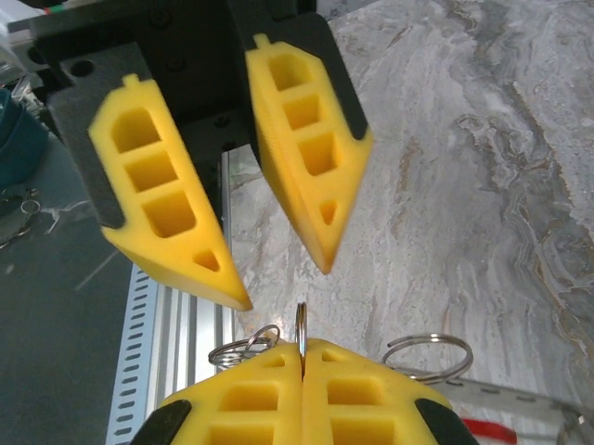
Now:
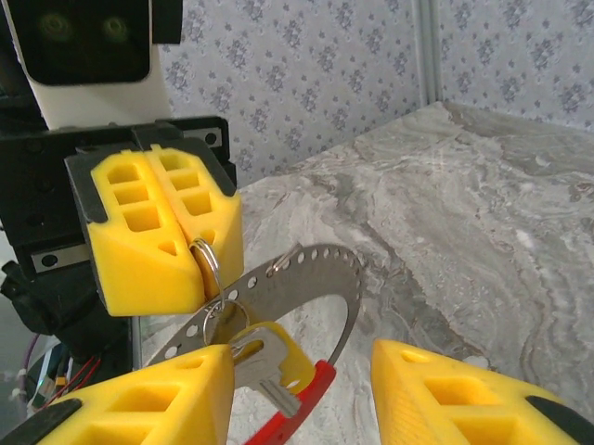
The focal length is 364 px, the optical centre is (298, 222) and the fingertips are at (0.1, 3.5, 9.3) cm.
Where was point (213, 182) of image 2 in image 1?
[339, 113]
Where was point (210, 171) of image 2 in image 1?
[336, 92]
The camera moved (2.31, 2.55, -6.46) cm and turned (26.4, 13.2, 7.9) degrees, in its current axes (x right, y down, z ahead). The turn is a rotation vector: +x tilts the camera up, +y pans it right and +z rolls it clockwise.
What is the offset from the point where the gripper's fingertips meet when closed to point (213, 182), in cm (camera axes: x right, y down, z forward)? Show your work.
In image 1: (339, 113)
Lens distortion: small
With the camera's turn undone = (339, 113) rotated by (-26.4, -13.2, -7.9) degrees = (250, 286)
Shift in y = 286 - 182 = 104 px
Pixels from centre = 286 - 222 = 64 px
Depth = (focal length · move down - pixels from centre · move ahead) / shift = (364 · 2.55 - 64 · (-6.46)) / 104 = (928.2 - (-413.44)) / 104 = 1341.64 / 104 = 12.9 cm
Right of the camera = (x - centre x) · depth / focal length = (213 - 298) · 12.9 / 364 = -3.0 cm
Down from the camera = (y - centre y) · depth / focal length = (182 - 222) · 12.9 / 364 = -1.4 cm
From the fingertips = (right, down, depth) - fingertips = (-3.0, -1.4, 12.9) - (0.1, 3.5, 9.3) = (-3.1, -4.9, 3.6) cm
Between the fingers? no
